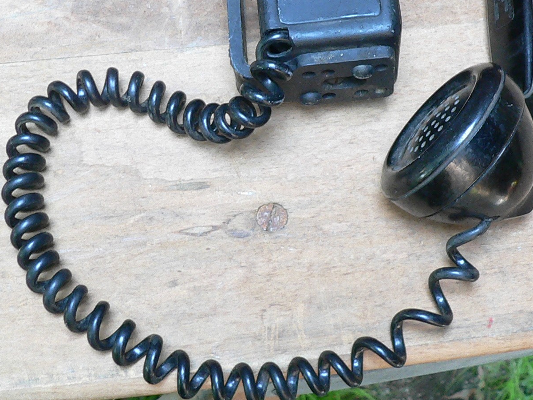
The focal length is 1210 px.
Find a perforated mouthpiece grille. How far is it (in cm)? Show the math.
Position in the image: (434, 124)
Endpoints: (405, 160), (463, 90)
Size in pixels = √((463 − 405)² + (160 − 90)²) = 91 px
True size ≈ 4.0 cm
Depth = focal length × true size ÷ size in pixels = 1210 × 4.0 ÷ 91 = 53.2 cm
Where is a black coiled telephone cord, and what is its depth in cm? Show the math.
Position in the image: (199, 130)
Endpoints: (14, 136), (400, 365)
Size in pixels = √((400 − 14)² + (365 − 136)²) = 449 px
True size ≈ 19.5 cm
Depth = focal length × true size ÷ size in pixels = 1210 × 19.5 ÷ 449 = 52.6 cm
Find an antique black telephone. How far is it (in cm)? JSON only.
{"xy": [347, 45], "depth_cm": 52.7}
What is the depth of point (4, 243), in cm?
53.5
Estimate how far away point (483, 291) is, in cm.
53.3
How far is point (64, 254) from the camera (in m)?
0.53
